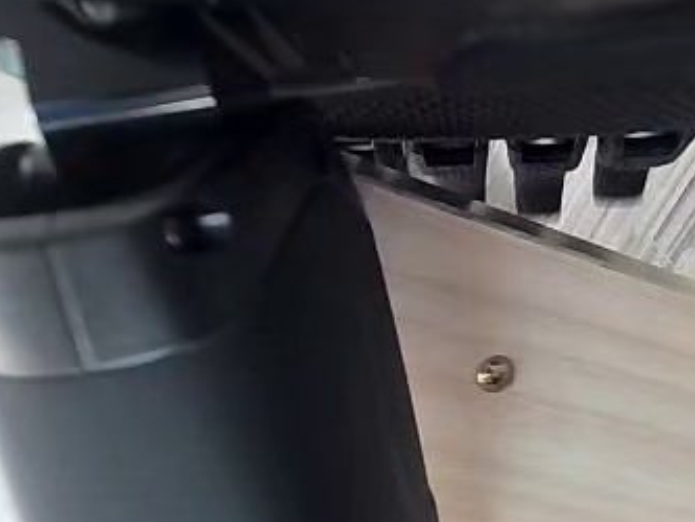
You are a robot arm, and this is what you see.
(1) Need depth of the point at (124, 477) from the camera. (Unit: mm)
Solution: About 55 millimetres
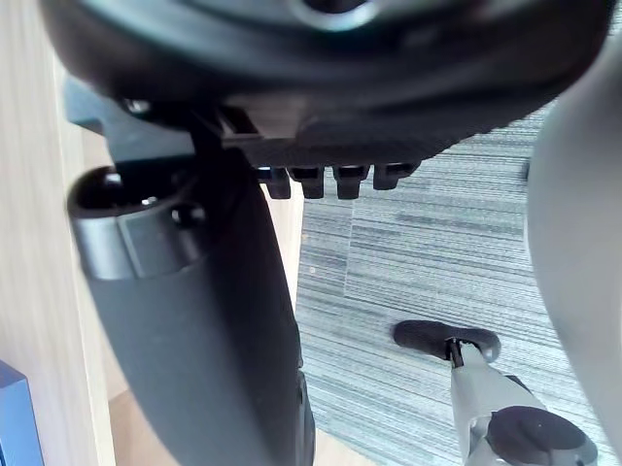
(2) Need depth of the point at (567, 209) from the camera. (Unit: mm)
Solution: About 126 millimetres
